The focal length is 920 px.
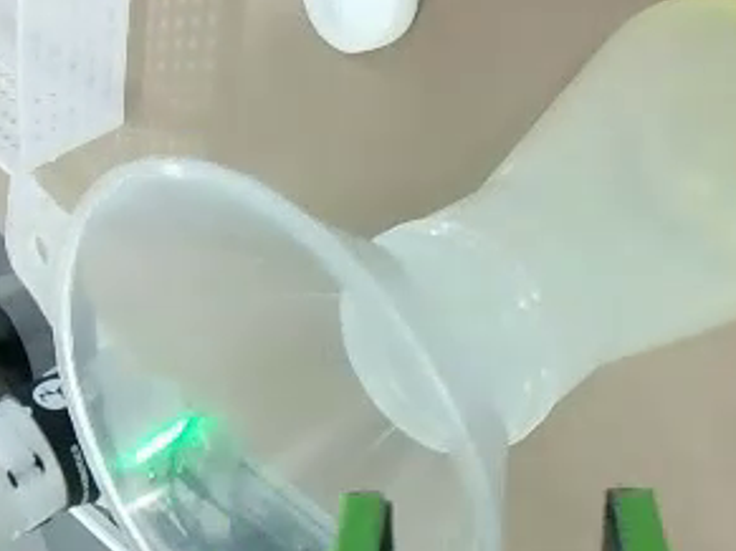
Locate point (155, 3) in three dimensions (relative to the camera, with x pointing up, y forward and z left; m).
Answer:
(0.143, 0.464, 0.114)

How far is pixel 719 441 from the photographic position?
32.9 cm

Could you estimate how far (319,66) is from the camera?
40.1 centimetres

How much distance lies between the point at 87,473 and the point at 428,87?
0.558m

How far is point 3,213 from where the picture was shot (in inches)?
26.89

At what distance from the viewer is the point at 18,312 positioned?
2.987m

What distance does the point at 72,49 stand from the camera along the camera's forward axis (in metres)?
0.458

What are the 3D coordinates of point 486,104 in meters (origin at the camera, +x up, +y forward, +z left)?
(0.066, 0.348, -0.045)

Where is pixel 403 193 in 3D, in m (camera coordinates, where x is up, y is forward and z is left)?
(0.035, 0.394, -0.015)

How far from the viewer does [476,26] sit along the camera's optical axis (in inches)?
13.33

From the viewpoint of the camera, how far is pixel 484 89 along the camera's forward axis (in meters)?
0.347

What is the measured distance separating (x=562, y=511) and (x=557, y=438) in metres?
0.039

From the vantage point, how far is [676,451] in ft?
1.129

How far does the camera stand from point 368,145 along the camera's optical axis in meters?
0.398
